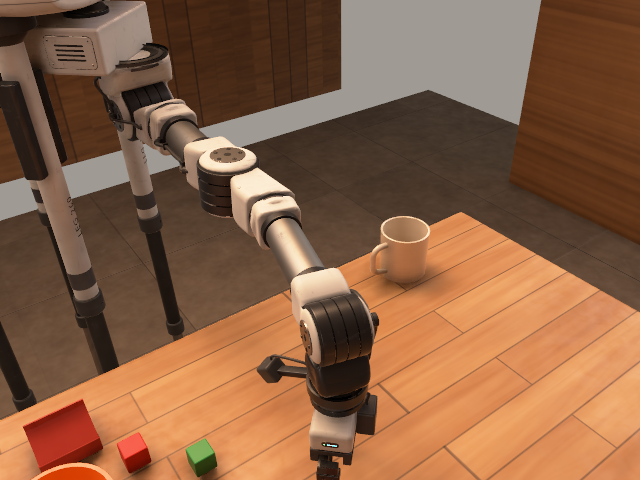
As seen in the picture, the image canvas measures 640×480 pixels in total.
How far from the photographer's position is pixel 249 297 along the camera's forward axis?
2485 mm

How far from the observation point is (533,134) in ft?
9.866

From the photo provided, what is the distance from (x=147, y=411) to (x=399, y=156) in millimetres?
2861

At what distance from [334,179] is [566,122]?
4.001ft

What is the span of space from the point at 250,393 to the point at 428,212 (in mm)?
2243

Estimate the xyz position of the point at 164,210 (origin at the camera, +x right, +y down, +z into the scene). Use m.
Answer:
(-0.808, -0.153, 3.082)

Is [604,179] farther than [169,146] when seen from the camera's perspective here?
Yes

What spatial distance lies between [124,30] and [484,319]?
2.654 feet

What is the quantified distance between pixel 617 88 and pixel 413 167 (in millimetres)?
1158

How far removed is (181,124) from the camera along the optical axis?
1.002m

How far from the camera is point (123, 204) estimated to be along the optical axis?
3142mm

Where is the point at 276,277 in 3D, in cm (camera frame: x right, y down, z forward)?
(-19.0, 16.4, 259.3)

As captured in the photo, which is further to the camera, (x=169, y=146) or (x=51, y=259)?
(x=51, y=259)

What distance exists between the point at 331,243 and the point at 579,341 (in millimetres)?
1872

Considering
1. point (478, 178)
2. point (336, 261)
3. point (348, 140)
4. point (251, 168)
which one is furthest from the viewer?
point (348, 140)

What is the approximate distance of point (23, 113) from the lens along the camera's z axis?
3.173 ft

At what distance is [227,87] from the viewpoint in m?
3.922

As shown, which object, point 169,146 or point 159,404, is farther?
point 169,146

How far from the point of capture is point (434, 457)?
0.797 m

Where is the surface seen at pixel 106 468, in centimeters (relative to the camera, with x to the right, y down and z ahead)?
(-28.6, 30.6, 79.4)

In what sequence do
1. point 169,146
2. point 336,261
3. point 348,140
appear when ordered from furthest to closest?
point 348,140 → point 336,261 → point 169,146

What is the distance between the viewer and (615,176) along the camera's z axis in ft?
8.906

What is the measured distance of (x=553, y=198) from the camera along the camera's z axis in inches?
119.76
